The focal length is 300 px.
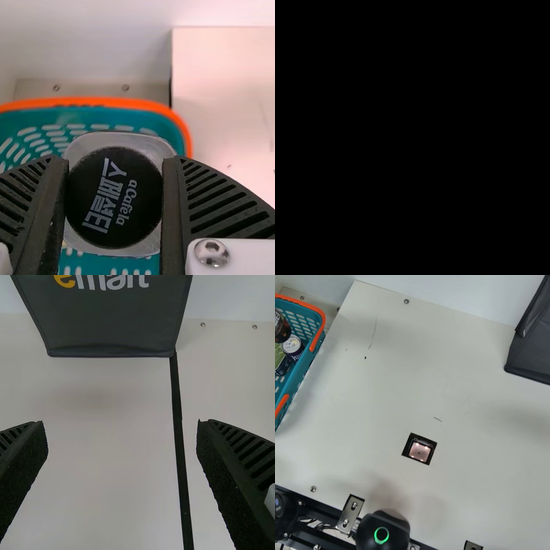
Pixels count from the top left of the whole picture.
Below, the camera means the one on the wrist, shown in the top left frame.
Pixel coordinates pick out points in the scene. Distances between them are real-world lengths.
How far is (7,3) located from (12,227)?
0.433 metres

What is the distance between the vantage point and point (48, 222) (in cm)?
8.6

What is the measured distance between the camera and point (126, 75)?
58.4 centimetres

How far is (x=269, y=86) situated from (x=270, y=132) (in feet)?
0.224

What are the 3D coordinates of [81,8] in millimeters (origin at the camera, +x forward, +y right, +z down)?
(432, -80, -185)

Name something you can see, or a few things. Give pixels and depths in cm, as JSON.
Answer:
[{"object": "basket", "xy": [82, 103], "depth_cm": 38.3}]

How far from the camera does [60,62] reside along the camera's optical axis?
1.818ft

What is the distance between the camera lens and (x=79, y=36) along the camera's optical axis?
48.7 cm

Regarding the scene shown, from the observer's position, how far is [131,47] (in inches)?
20.06

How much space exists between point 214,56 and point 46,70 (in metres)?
0.321

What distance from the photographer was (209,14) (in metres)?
0.433

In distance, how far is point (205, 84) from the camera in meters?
0.425

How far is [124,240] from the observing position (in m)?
0.111

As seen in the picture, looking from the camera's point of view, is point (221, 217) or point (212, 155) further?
point (212, 155)

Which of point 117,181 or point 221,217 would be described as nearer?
point 221,217

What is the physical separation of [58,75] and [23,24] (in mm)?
142

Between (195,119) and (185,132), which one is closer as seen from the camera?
(185,132)

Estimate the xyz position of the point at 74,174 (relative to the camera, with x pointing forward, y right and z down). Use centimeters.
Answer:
(11.5, -2.4, 1.4)
